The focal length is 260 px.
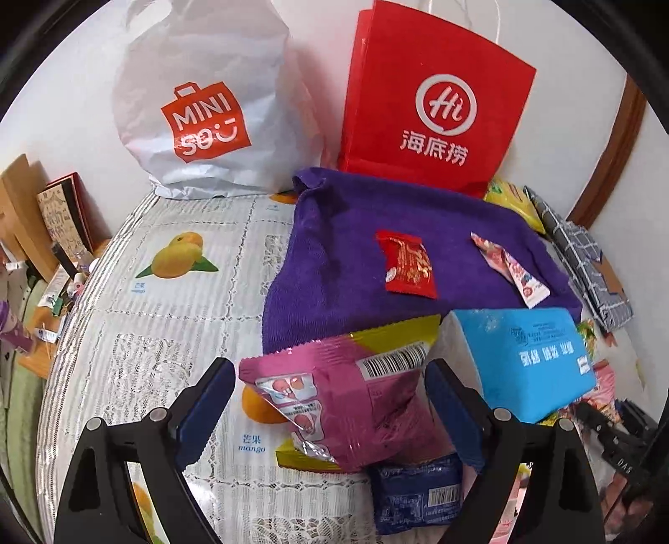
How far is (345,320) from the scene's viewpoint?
0.518ft

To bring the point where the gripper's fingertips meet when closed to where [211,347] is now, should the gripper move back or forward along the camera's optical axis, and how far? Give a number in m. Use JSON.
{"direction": "forward", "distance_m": 0.040}

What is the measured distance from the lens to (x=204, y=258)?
0.22m

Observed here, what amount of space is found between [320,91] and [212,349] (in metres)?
0.37

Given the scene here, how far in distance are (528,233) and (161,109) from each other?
20.23 inches

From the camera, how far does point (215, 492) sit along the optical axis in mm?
108

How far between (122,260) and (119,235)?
0.06 m

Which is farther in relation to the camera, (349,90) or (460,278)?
(349,90)

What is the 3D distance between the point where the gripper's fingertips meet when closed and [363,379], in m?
0.03

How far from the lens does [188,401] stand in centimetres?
7.3

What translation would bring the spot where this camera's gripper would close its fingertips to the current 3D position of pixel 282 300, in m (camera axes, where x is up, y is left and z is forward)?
(0.029, 0.030, 0.033)

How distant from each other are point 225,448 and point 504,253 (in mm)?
332

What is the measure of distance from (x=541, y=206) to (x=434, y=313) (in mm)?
395

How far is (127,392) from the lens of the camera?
134mm

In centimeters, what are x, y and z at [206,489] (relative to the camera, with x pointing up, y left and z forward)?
(-12.0, 7.5, 10.7)

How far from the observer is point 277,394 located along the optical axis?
0.10 meters

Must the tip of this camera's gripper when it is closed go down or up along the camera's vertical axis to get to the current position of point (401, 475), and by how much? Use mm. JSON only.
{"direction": "down", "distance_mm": 72}

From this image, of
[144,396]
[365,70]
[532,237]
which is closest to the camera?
[144,396]

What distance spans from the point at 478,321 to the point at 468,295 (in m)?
0.10

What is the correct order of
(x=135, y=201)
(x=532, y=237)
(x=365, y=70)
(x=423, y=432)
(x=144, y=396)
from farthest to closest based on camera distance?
(x=135, y=201) → (x=532, y=237) → (x=365, y=70) → (x=144, y=396) → (x=423, y=432)

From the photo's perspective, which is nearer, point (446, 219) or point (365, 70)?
point (365, 70)

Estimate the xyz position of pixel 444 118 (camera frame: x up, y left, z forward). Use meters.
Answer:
(0.215, -0.142, 0.243)

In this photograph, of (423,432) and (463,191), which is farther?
(463,191)

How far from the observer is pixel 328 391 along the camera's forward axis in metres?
0.10

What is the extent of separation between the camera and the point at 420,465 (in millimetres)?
119

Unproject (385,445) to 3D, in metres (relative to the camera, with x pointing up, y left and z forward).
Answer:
(-0.073, -0.026, 0.105)

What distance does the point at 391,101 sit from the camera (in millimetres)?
234
